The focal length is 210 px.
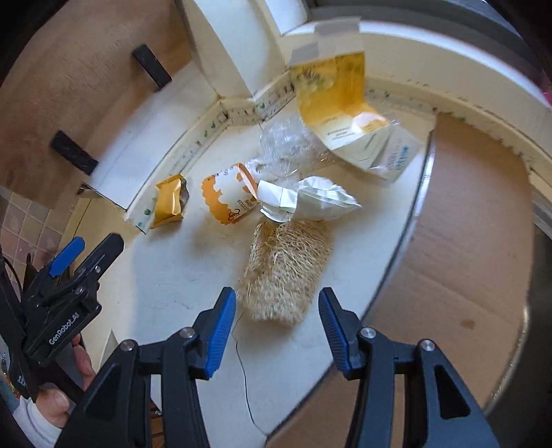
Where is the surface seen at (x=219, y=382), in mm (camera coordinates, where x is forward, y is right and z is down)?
(174, -59, 150)

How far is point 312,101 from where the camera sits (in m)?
0.197

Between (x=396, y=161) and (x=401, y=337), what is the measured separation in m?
0.146

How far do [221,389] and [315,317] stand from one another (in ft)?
0.410

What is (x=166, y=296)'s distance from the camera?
239 mm

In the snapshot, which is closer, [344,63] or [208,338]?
[208,338]

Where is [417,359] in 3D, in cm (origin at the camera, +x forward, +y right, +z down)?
(5.9, 5.6, 4.8)

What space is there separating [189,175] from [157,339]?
255mm

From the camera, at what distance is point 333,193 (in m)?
0.166

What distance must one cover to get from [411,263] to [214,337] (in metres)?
0.160

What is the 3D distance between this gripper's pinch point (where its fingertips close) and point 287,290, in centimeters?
2.7

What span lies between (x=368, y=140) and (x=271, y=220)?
4.40 inches

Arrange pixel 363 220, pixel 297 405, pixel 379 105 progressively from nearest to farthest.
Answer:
pixel 297 405 < pixel 363 220 < pixel 379 105

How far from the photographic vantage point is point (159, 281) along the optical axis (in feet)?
0.833

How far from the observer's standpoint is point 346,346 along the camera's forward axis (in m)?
0.072

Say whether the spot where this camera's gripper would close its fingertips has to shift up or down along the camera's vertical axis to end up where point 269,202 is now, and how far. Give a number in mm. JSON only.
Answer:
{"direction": "up", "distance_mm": 66}

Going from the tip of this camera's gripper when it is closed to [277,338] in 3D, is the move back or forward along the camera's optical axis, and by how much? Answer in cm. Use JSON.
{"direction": "forward", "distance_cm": 4.7}

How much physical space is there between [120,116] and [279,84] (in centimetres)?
25.9

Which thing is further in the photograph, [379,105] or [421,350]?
[379,105]

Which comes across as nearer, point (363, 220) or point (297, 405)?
point (297, 405)

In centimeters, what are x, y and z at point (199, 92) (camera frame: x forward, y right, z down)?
(29.0, -13.6, -25.4)

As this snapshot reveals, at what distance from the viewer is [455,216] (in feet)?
0.487

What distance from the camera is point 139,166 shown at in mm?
275

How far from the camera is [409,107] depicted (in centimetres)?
22.3

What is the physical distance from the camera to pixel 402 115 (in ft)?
0.727

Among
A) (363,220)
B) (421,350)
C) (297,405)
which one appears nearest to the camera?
(421,350)

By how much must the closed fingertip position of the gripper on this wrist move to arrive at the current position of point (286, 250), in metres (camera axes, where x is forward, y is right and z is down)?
(0.036, 0.007, -0.026)
